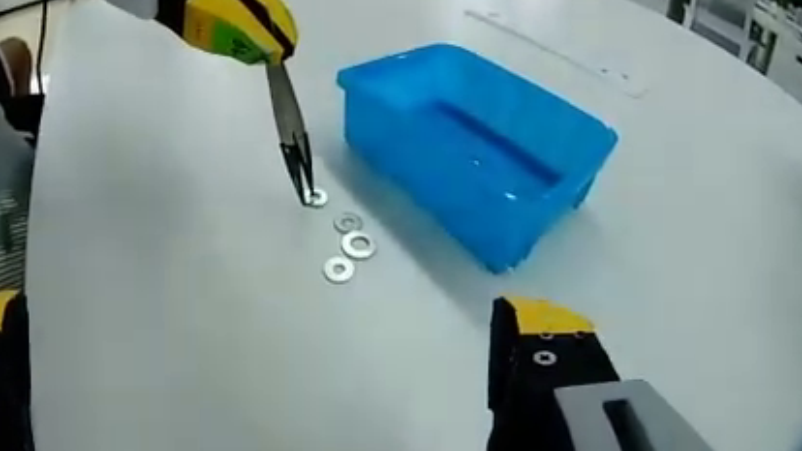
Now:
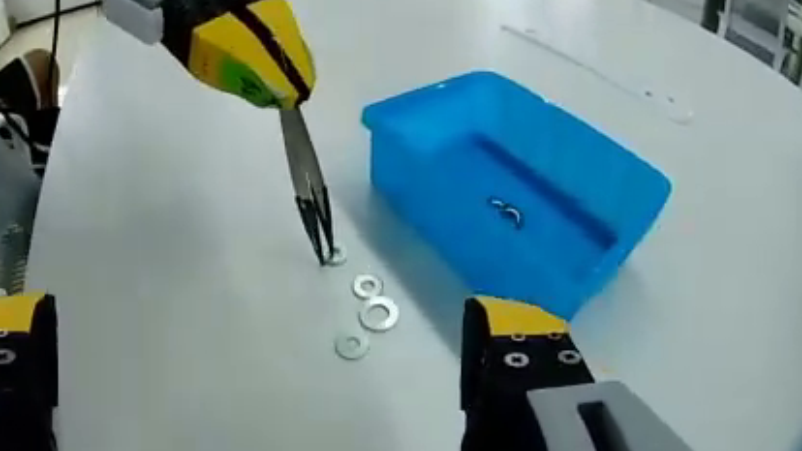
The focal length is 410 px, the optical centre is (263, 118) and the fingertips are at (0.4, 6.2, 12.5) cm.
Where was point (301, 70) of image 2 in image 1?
[284, 29]
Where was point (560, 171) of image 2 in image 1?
[517, 129]
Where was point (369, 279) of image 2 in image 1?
[348, 217]
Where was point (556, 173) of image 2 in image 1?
[513, 131]
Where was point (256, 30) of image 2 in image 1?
out of view
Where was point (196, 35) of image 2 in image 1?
[189, 5]
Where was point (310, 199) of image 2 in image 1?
[292, 145]
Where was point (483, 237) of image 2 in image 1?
[450, 183]
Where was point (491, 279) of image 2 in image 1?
[458, 218]
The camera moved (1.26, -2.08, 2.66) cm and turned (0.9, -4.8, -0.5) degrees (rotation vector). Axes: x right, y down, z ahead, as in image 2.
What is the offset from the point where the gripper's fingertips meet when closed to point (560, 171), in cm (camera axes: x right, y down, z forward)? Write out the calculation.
Match in image 1: (517, 129)
Lens distortion: too large to triangulate
Depth ≈ 21.6 cm
Right of the camera ≈ 19.6 cm
Down from the camera ≈ 3.5 cm
From the fingertips = (right, down, depth) - fingertips = (19.6, 3.5, 21.6) - (0.4, 6.2, 12.5) = (19.2, -2.7, 9.1) cm
Would the fingertips close on that exact spot? no
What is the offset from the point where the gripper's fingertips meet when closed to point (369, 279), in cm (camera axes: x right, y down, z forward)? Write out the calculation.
Match in image 1: (348, 217)
Lens distortion: too large to triangulate
Depth ≈ 19.6 cm
Right of the camera ≈ 5.5 cm
Down from the camera ≈ 8.4 cm
From the fingertips = (right, down, depth) - fingertips = (5.5, 8.4, 19.6) - (0.4, 6.2, 12.5) = (5.1, 2.2, 7.1) cm
Would the fingertips close on that exact spot? no
